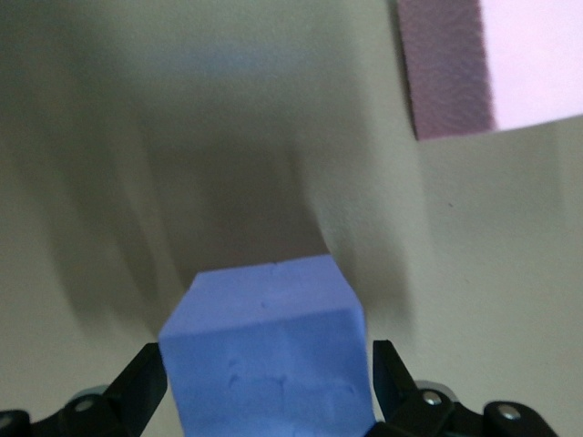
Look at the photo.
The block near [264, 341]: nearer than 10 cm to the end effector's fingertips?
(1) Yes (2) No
(1)
